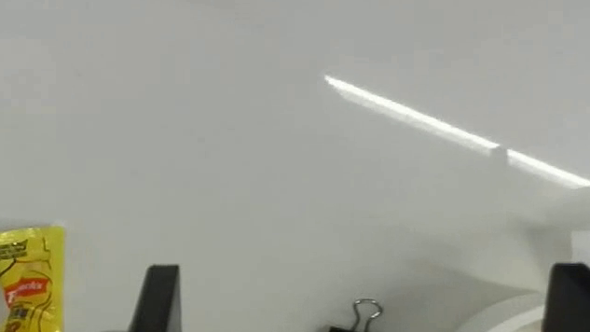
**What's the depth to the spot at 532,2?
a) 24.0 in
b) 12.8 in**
b

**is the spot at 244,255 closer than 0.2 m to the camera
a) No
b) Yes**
a

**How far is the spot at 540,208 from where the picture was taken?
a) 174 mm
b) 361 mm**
b

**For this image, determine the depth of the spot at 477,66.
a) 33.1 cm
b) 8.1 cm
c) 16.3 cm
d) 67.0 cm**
a

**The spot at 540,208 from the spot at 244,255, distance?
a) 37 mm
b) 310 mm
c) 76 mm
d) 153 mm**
d

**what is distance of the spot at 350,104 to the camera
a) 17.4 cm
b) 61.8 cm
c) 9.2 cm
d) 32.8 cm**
d

